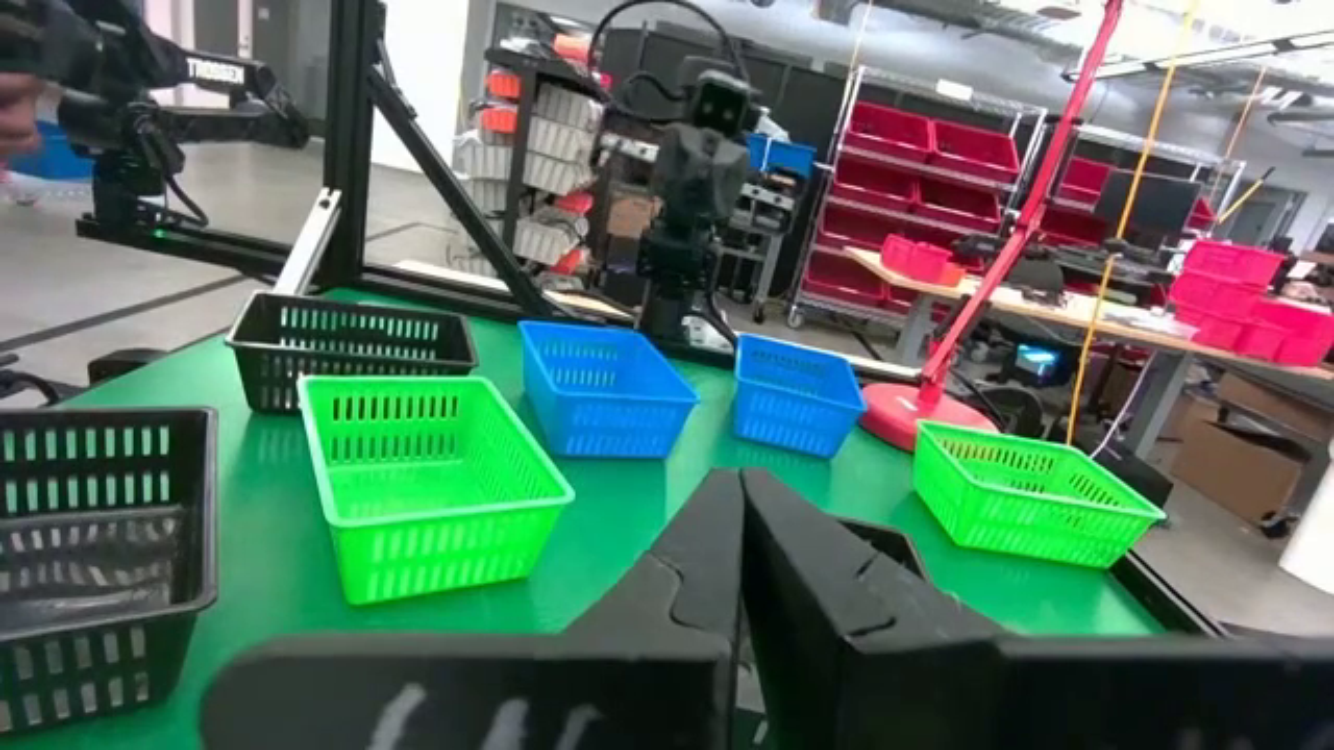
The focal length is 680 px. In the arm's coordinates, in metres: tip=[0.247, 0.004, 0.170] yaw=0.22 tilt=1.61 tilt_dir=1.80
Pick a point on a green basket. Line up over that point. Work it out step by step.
Green basket: pixel (424, 542)
Where the gripper would land: below the picture
Gap right in the picture ≈ -0.096 m
Gap up in the picture ≈ 0.165 m
Picture right, in the arm's axes = (cos(yaw), sin(yaw)) = (cos(0.22), sin(0.22)) = (0.976, 0.218)
Picture up, in the arm's axes = (-sin(yaw), cos(yaw)) = (-0.218, 0.976)
Move = gap right * picture right + gap up * picture up = -0.096 * (0.976, 0.218) + 0.165 * (-0.218, 0.976) = (-0.130, 0.140) m
New position = tip + move = (0.247, 0.004) + (-0.130, 0.140) = (0.117, 0.144) m
Distance to move = sqrt((-0.130)^2 + 0.140^2) = 0.191 m
Lined up before the move (within 0.02 m)? 0.191 >= 0.02, so no
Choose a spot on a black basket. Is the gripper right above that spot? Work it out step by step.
Black basket: pixel (109, 509)
Where the gripper would land: below the picture
Gap right in the picture ≈ -0.253 m
Gap up in the picture ≈ 0.187 m
Picture right, in the arm's axes = (cos(yaw), sin(yaw)) = (cos(0.22), sin(0.22)) = (0.976, 0.218)
Picture up, in the arm's axes = (-sin(yaw), cos(yaw)) = (-0.218, 0.976)
Move = gap right * picture right + gap up * picture up = -0.253 * (0.976, 0.218) + 0.187 * (-0.218, 0.976) = (-0.288, 0.127) m
New position = tip + move = (0.247, 0.004) + (-0.288, 0.127) = (-0.041, 0.131) m
Distance to move = sqrt((-0.288)^2 + 0.127^2) = 0.315 m
Lined up (within 0.02 m)? 0.315 >= 0.02, so no
